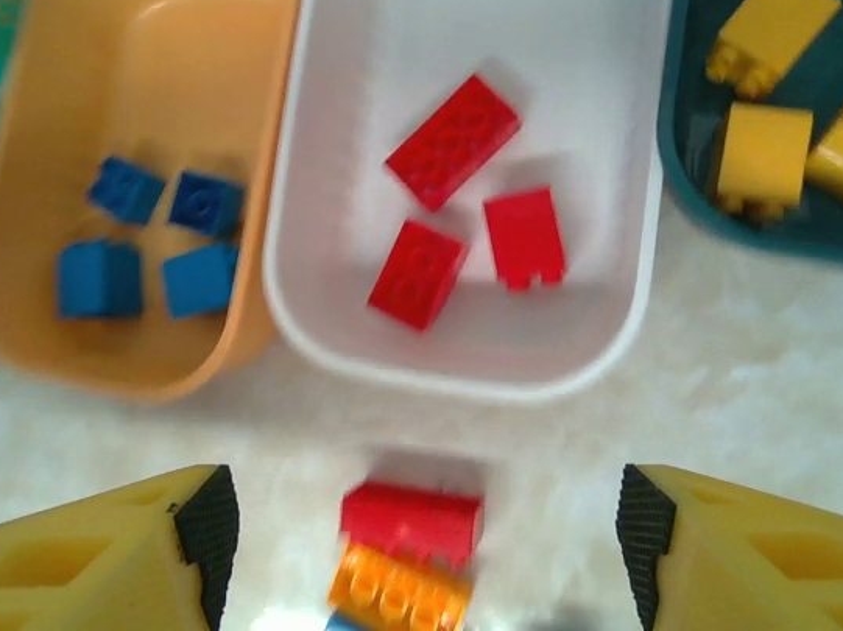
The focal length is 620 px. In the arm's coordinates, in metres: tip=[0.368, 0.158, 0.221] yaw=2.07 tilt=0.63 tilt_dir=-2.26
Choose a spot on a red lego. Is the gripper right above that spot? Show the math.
Red lego: at (476, 123)
Spot straight below the gripper: (529, 404)
Gap right in the image ≈ -0.026 m
Gap up in the image ≈ 0.129 m
Image right, in the arm's axes = (cos(yaw), sin(yaw)) = (cos(2.07), sin(2.07)) = (-0.479, 0.878)
Image up, in the arm's axes = (-sin(yaw), cos(yaw)) = (-0.878, -0.479)
Move = gap right * image right + gap up * image up = -0.026 * (-0.479, 0.878) + 0.129 * (-0.878, -0.479) = (-0.101, -0.085) m
New position = tip + move = (0.368, 0.158) + (-0.101, -0.085) = (0.267, 0.073) m
Length of the move = sqrt((-0.101)^2 + (-0.085)^2) = 0.132 m
Lined up (within 0.02 m)? 0.132 >= 0.02, so no
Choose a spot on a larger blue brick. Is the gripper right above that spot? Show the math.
Larger blue brick: at (98, 271)
Spot straight below the gripper: (529, 404)
Gap right in the image ≈ -0.234 m
Gap up in the image ≈ 0.062 m
Image right, in the arm's axes = (cos(yaw), sin(yaw)) = (cos(2.07), sin(2.07)) = (-0.479, 0.878)
Image up, in the arm's axes = (-sin(yaw), cos(yaw)) = (-0.878, -0.479)
Move = gap right * image right + gap up * image up = -0.234 * (-0.479, 0.878) + 0.062 * (-0.878, -0.479) = (0.058, -0.235) m
New position = tip + move = (0.368, 0.158) + (0.058, -0.235) = (0.426, -0.077) m
Length of the move = sqrt(0.058^2 + (-0.235)^2) = 0.242 m
Lined up (within 0.02 m)? 0.242 >= 0.02, so no
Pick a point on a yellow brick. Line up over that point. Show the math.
Yellow brick: at (784, 14)
Spot straight below the gripper: (529, 404)
Gap right in the image ≈ 0.108 m
Gap up in the image ≈ 0.160 m
Image right, in the arm's axes = (cos(yaw), sin(yaw)) = (cos(2.07), sin(2.07)) = (-0.479, 0.878)
Image up, in the arm's axes = (-sin(yaw), cos(yaw)) = (-0.878, -0.479)
Move = gap right * image right + gap up * image up = 0.108 * (-0.479, 0.878) + 0.160 * (-0.878, -0.479) = (-0.192, 0.018) m
New position = tip + move = (0.368, 0.158) + (-0.192, 0.018) = (0.176, 0.176) m
Length of the move = sqrt((-0.192)^2 + 0.018^2) = 0.193 m
Lined up before the move (within 0.02 m)? 0.193 >= 0.02, so no
